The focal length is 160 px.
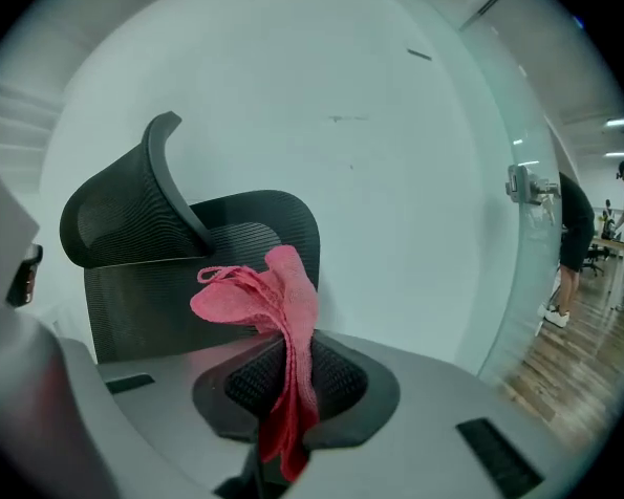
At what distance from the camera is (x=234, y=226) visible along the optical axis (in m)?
0.172

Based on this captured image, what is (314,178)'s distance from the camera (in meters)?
0.260

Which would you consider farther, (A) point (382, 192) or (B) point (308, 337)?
(A) point (382, 192)

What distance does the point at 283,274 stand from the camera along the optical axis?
9.9 centimetres

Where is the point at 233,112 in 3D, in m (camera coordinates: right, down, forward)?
(-0.149, -0.269, 0.232)

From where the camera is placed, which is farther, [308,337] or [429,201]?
[429,201]

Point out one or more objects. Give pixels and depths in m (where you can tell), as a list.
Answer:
- red cloth [272, 301]: 0.099 m
- metal handle [529, 180]
- backrest [177, 290]: 0.165 m

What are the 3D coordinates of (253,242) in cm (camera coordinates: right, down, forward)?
(-6.6, -0.8, 17.1)

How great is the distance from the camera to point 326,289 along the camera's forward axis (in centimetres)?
28.4

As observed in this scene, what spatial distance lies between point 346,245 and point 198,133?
36.7 centimetres

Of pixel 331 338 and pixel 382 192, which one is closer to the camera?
pixel 331 338

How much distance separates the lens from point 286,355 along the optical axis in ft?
0.298

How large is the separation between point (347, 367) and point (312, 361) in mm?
38

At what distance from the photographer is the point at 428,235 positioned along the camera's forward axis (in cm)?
27.9

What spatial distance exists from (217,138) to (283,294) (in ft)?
1.053

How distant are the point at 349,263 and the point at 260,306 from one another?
0.209m

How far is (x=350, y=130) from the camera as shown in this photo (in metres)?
0.250

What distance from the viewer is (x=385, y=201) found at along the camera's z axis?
27.0 centimetres
